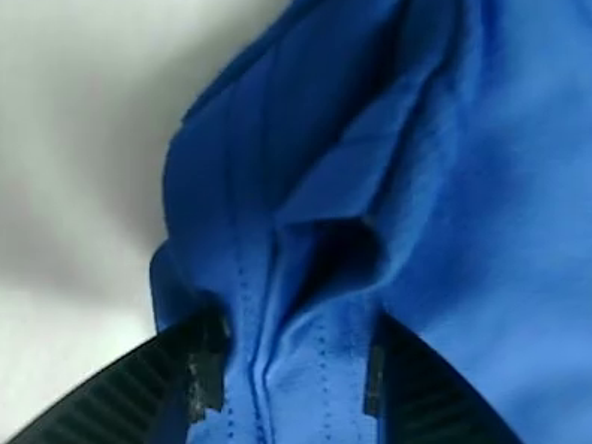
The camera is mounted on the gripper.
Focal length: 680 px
depth at the point at <585, 425>: 0.14 meters
point-to-point distance the point at <216, 272>–the point at <585, 425>: 0.08 meters
nearer to lens (the point at <307, 434> / the point at <355, 148>): the point at <355, 148>
distance from camera to the point at <265, 136>: 0.11 meters
